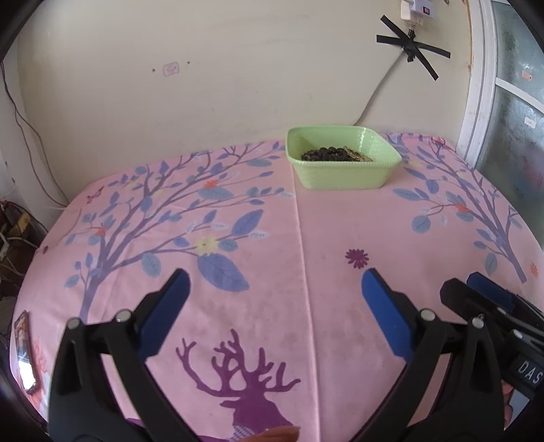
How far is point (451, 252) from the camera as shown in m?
0.19

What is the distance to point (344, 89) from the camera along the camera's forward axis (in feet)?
1.19

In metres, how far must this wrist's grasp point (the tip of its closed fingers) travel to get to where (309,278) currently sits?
0.08

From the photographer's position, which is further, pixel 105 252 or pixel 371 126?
pixel 371 126

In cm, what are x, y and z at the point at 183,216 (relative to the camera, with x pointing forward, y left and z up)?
(29.1, 13.5, -0.1)

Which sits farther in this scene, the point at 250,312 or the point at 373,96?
the point at 373,96

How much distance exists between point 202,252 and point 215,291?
0.187 ft

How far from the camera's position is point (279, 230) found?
9.98 inches

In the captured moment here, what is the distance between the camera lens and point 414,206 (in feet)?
0.85

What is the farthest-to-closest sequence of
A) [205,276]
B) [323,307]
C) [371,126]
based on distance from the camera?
[371,126], [205,276], [323,307]

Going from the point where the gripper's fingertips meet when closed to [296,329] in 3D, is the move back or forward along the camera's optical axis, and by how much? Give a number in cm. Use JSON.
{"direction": "forward", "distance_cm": 3.3}

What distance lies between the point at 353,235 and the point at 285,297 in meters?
0.11

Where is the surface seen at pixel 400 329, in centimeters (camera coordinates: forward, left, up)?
(6.4, -5.1, -4.6)

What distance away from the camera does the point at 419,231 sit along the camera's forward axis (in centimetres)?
22.5

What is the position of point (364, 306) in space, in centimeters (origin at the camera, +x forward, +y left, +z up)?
(17.1, -8.4, -8.5)

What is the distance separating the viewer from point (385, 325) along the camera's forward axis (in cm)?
7.8

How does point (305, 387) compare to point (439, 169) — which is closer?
point (305, 387)

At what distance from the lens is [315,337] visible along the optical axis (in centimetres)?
15.7

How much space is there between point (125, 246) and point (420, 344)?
0.34 m

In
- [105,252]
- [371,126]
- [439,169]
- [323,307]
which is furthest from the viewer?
[371,126]

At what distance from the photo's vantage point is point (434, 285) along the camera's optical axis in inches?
6.62

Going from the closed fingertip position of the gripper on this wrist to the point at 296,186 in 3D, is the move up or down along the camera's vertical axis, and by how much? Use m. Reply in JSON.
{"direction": "up", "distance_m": 0.080}

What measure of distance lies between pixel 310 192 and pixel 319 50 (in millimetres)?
287

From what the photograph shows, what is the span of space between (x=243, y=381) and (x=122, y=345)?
129 mm

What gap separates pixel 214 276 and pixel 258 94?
0.34 m

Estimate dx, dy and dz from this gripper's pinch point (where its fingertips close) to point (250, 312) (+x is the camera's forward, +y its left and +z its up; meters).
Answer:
(0.049, 0.022, -0.055)

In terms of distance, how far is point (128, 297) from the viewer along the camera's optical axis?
7.55 inches
